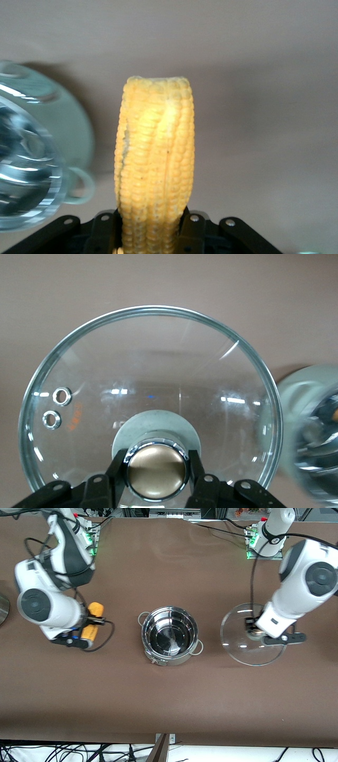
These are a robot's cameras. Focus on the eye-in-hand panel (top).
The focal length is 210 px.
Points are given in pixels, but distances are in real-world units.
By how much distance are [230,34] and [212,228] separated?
322 millimetres

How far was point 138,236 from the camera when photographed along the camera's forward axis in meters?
0.11

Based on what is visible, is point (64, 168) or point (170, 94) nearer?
point (170, 94)

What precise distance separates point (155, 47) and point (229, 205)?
0.39m

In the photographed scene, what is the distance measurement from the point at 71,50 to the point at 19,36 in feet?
0.28

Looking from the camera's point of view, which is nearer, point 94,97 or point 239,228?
point 239,228

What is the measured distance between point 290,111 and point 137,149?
0.39 m

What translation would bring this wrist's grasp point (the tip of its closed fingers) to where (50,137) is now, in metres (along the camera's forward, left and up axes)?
(0.114, 0.153, 0.046)

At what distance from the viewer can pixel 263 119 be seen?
40.1 centimetres

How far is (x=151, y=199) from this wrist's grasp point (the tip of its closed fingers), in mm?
58

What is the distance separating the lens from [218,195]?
1.550 feet

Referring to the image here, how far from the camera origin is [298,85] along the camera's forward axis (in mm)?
376

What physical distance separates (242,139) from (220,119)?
0.07 m

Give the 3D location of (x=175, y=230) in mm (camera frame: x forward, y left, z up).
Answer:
(116, -3, -59)

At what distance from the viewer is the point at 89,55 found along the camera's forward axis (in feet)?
1.14

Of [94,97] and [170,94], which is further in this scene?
[94,97]

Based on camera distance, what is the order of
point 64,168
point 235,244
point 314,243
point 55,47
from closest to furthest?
point 235,244 < point 64,168 < point 55,47 < point 314,243

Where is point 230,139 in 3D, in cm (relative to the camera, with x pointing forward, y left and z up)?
(41.7, -12.2, -2.5)

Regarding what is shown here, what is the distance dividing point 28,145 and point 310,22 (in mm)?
501

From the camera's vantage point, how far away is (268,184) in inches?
18.26

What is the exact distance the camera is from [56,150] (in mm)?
282

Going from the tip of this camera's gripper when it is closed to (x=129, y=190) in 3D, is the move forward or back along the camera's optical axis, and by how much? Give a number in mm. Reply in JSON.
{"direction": "back", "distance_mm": 54}

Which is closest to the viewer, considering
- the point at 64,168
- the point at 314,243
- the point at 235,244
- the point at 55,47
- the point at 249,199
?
the point at 235,244

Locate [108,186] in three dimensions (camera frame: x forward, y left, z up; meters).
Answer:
(0.454, 0.138, -0.131)

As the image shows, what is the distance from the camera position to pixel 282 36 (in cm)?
34.4

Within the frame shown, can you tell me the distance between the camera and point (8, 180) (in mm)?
339

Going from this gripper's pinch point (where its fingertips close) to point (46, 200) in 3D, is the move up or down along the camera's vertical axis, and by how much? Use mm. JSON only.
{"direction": "down", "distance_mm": 55}
